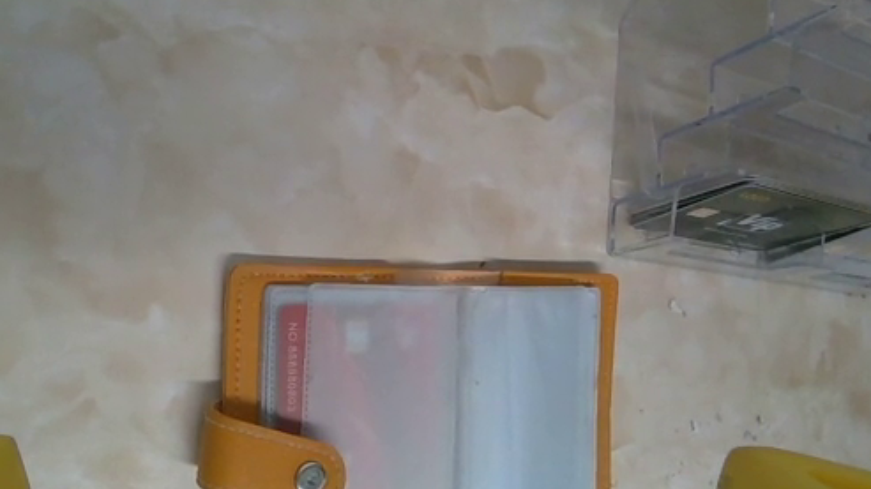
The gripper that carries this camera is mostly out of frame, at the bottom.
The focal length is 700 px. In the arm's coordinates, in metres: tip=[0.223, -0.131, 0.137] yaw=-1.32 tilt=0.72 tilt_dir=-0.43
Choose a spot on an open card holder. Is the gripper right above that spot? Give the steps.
Open card holder: at (414, 438)
Spot straight below the gripper: (161, 369)
Error right in the image: about 0.080 m
Error up in the image: about -0.026 m
Image right, in the arm's axes = (cos(yaw), sin(yaw)) = (cos(-1.32), sin(-1.32)) = (0.248, -0.969)
Image up, in the arm's axes = (-sin(yaw), cos(yaw)) = (0.969, 0.248)
Move = error right * image right + error up * image up = 0.080 * (0.248, -0.969) + (-0.026) * (0.969, 0.248) = (-0.005, -0.084) m
Target = tip + move = (0.223, -0.131) + (-0.005, -0.084) = (0.218, -0.215) m
Length of the move = sqrt((-0.005)^2 + (-0.084)^2) = 0.084 m
Lined up (within 0.02 m)? 0.084 >= 0.02, so no
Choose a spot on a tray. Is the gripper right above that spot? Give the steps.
Tray: at (767, 112)
Spot straight below the gripper: (161, 369)
Error right in the image: about 0.195 m
Error up in the image: about 0.087 m
Image right, in the arm's axes = (cos(yaw), sin(yaw)) = (cos(-1.32), sin(-1.32)) = (0.248, -0.969)
Image up, in the arm's axes = (-sin(yaw), cos(yaw)) = (0.969, 0.248)
Move = error right * image right + error up * image up = 0.195 * (0.248, -0.969) + 0.087 * (0.969, 0.248) = (0.133, -0.167) m
Target = tip + move = (0.223, -0.131) + (0.133, -0.167) = (0.356, -0.298) m
Length of the move = sqrt(0.133^2 + (-0.167)^2) = 0.213 m
Lined up (within 0.02 m)? 0.213 >= 0.02, so no
